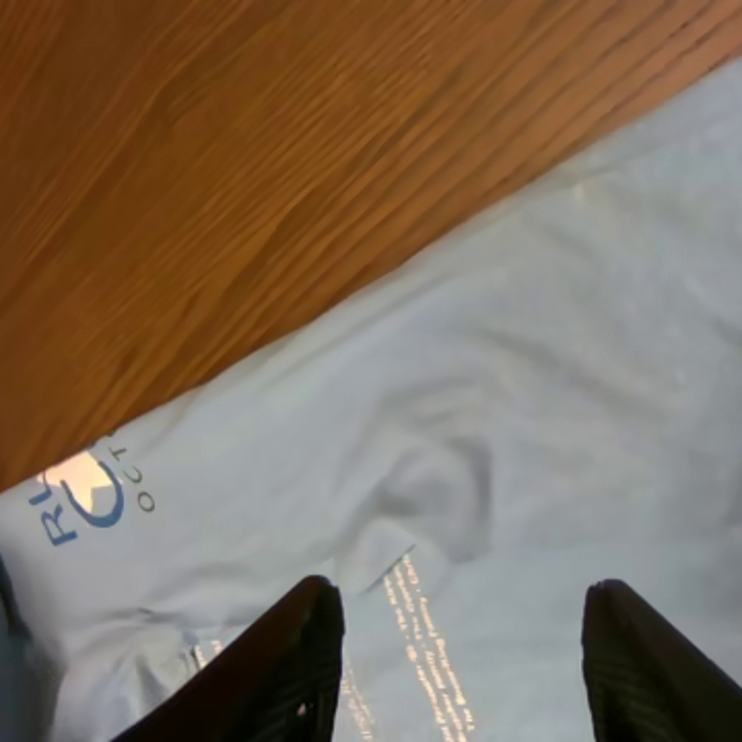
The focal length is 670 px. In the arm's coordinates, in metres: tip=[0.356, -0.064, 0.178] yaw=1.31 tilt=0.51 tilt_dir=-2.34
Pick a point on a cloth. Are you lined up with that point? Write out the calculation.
Cloth: at (652, 392)
Spot straight below the gripper: (673, 379)
Offset right in the picture ≈ -0.007 m
Offset up in the picture ≈ -0.006 m
Picture right, in the arm's axes = (cos(yaw), sin(yaw)) = (cos(1.31), sin(1.31)) = (0.258, 0.966)
Picture up, in the arm's axes = (-sin(yaw), cos(yaw)) = (-0.966, 0.258)
Move = offset right * picture right + offset up * picture up = -0.007 * (0.258, 0.966) + (-0.006) * (-0.966, 0.258) = (0.004, -0.008) m
Goal = tip + move = (0.356, -0.064) + (0.004, -0.008) = (0.360, -0.072) m
Length of the move = sqrt(0.004^2 + (-0.008)^2) = 0.009 m
Lined up (within 0.02 m)? 0.009 < 0.02, so yes
